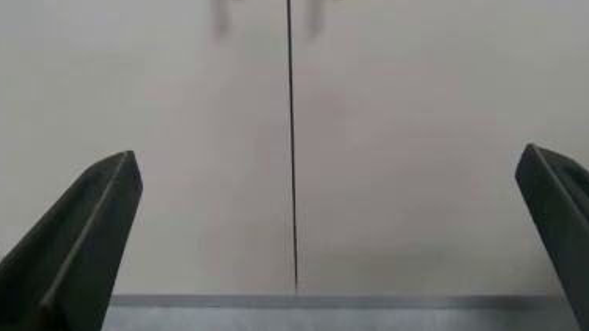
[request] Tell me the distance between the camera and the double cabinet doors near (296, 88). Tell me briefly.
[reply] The double cabinet doors near (296, 88) sit about 42.7 cm away.
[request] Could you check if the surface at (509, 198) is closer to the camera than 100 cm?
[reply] yes
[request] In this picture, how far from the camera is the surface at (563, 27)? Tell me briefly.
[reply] I'd estimate 39.7 cm.
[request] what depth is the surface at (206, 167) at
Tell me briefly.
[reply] About 48.1 cm from the camera.
